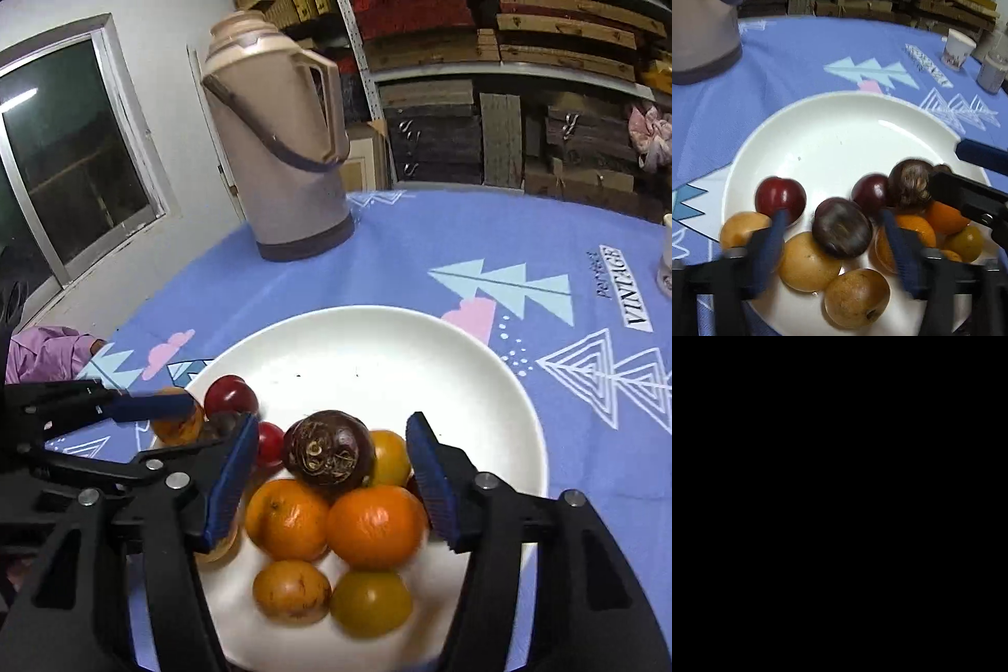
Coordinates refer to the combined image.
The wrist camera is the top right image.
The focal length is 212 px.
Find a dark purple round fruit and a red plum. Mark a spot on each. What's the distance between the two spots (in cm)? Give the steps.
Dark purple round fruit: pixel (842, 229), depth ≈ 12.7 cm
Red plum: pixel (781, 199), depth ≈ 14.1 cm
Difference across the image ≈ 4.4 cm
Depth difference = 14.1 - 12.7 = 1.4 cm
Total distance = sqrt(difference across the image^2 + depth difference^2) = sqrt(4.4^2 + 1.4^2) = 4.6 cm
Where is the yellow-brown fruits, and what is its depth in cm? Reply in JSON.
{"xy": [809, 263], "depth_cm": 12.5}
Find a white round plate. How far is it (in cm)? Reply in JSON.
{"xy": [834, 131], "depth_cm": 22.9}
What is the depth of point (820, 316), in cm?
12.5
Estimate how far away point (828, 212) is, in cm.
13.4
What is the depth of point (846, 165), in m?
0.21
